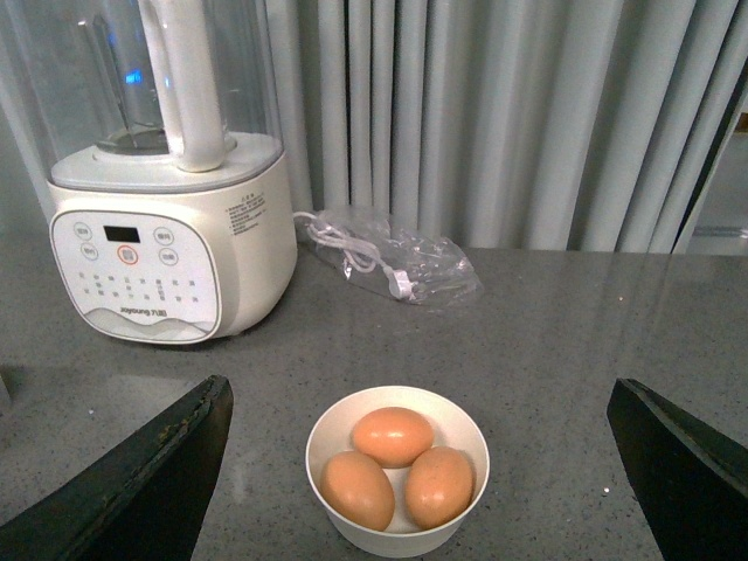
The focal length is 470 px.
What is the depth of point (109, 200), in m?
0.371
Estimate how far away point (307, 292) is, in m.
0.559
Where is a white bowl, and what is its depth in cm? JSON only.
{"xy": [403, 540], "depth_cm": 26.0}
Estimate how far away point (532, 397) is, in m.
0.410
